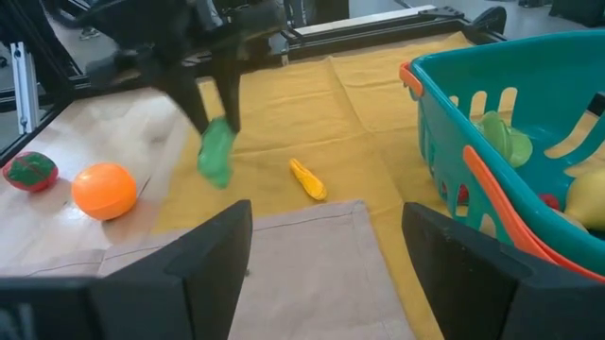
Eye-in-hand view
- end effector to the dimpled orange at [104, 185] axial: 16.1 centimeters
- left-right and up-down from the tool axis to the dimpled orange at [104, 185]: left 19.2 centimeters and down 5.8 centimeters
